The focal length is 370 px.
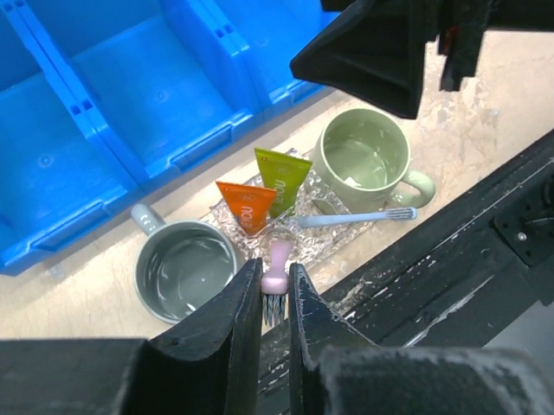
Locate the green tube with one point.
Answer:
[280,176]

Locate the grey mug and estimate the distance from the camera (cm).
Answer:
(184, 273), 39.9 cm

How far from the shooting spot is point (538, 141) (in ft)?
1.549

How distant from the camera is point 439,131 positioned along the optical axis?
471mm

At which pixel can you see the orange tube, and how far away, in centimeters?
(246, 206), 31.1 centimeters

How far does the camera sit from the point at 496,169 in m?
0.459

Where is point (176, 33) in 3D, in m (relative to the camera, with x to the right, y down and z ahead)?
(-0.132, -0.229, 0.494)

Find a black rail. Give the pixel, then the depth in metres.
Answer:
(478, 233), 0.431 metres

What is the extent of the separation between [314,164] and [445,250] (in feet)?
0.622

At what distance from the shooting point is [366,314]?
40.2 cm

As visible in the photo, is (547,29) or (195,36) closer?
(547,29)

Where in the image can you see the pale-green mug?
(362, 160)

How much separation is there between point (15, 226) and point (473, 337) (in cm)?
51.3

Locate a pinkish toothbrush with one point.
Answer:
(278, 257)

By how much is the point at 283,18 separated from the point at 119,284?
399 mm

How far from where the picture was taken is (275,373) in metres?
0.384

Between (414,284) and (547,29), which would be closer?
(547,29)

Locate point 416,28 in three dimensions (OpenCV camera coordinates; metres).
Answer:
(0.057, -0.074, 0.150)

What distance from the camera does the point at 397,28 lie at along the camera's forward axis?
16.7 centimetres

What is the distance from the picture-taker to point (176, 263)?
40.0cm

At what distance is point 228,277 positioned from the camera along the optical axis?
395 mm

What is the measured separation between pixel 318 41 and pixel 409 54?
0.160 feet

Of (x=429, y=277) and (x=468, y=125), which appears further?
(x=468, y=125)
